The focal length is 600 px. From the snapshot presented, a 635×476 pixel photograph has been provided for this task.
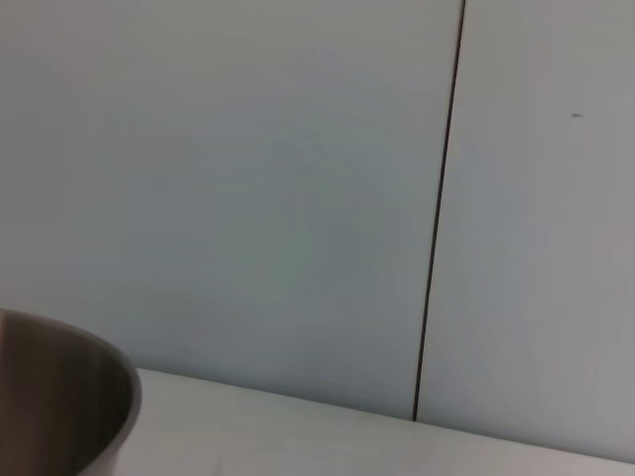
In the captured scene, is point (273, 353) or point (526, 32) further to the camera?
point (273, 353)

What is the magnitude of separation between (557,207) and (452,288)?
0.292 feet

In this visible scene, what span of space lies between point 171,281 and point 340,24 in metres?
0.234

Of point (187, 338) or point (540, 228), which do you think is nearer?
point (540, 228)

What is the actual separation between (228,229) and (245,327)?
0.079 m

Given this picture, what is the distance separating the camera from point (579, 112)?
394mm

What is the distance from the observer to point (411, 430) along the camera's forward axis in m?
0.422

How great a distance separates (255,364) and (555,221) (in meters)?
0.248

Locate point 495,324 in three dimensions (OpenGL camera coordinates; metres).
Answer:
(0.122, -0.061, -0.431)

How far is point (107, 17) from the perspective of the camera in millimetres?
455

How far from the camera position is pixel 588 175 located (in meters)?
0.400

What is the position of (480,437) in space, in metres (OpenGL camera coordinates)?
(0.109, -0.139, -0.423)

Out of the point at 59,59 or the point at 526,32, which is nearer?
the point at 526,32

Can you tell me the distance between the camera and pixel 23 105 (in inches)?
19.03

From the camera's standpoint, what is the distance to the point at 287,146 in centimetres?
44.0

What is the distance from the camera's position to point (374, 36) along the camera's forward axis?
41.3 centimetres

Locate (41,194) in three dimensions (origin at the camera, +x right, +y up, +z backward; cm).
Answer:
(-23.0, 3.6, -49.3)

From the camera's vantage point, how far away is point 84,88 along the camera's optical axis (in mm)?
469

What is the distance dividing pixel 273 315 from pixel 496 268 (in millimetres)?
171

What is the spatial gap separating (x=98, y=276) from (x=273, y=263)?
0.150 meters

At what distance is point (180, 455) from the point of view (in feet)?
1.157
